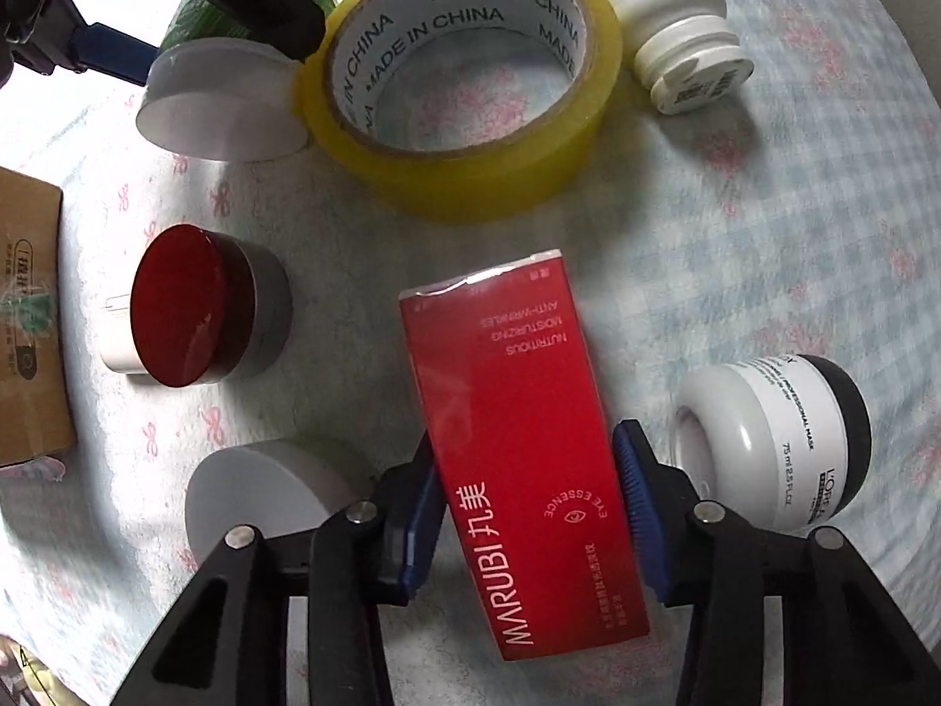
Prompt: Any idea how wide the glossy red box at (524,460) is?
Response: Roughly 42 mm

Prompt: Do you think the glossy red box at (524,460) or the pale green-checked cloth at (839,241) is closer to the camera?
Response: The glossy red box

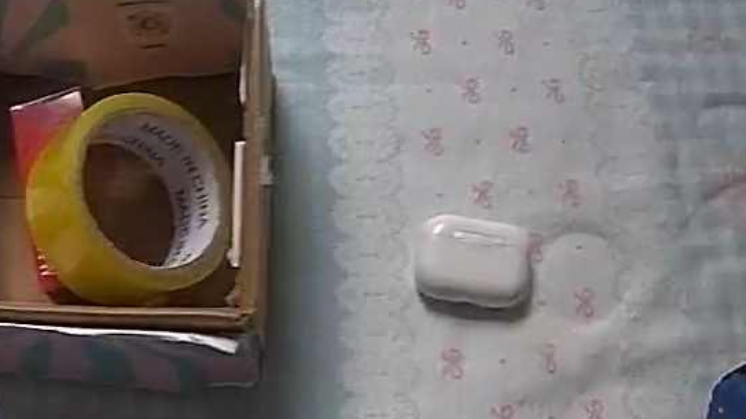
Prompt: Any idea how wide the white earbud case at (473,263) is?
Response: Roughly 59 mm

